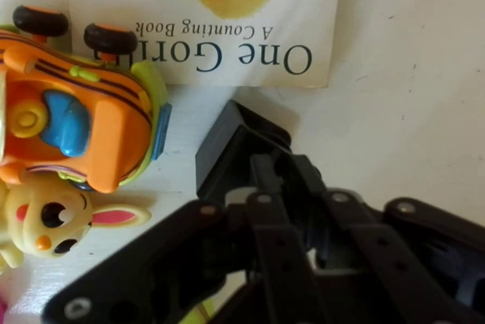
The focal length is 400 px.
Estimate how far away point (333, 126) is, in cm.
27.0
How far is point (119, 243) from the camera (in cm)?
28.8
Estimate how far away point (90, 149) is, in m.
0.20
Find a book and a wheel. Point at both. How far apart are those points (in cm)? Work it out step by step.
Book: at (252, 12), depth ≈ 23.3 cm
Wheel: at (111, 39), depth ≈ 20.9 cm
Difference across the image ≈ 7.9 cm
Depth difference = 23.3 - 20.9 = 2.4 cm
Total distance = √(difference across the image² + depth difference²) = √(7.9² + 2.4²) = 8.3 cm
